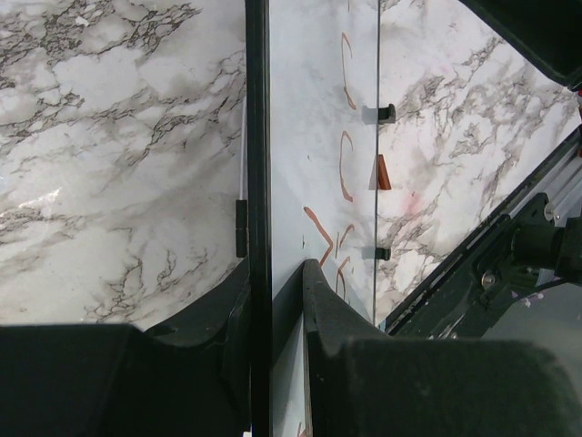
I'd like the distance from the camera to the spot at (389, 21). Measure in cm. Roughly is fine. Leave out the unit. 40
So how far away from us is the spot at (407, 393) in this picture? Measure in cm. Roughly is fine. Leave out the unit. 3
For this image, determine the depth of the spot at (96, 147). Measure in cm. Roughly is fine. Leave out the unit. 27
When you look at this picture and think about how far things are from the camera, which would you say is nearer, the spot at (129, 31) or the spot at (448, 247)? spot at (129, 31)
